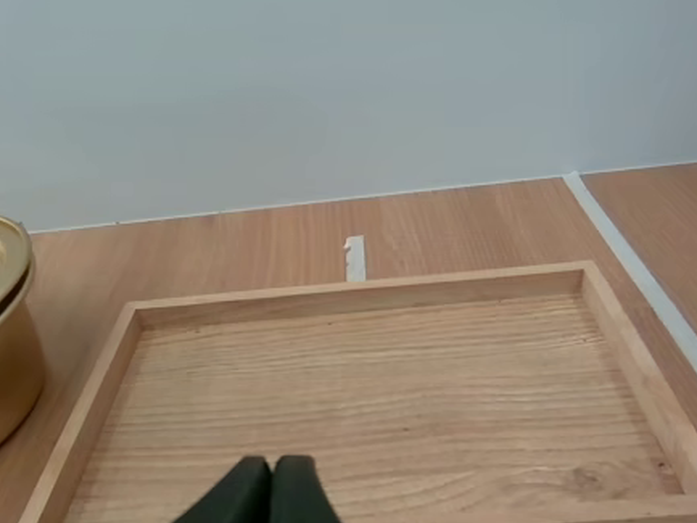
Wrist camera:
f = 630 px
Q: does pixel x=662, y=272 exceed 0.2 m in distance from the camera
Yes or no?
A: yes
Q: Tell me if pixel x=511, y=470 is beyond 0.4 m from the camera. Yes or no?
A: no
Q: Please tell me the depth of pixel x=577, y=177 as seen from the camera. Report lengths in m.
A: 0.470 m
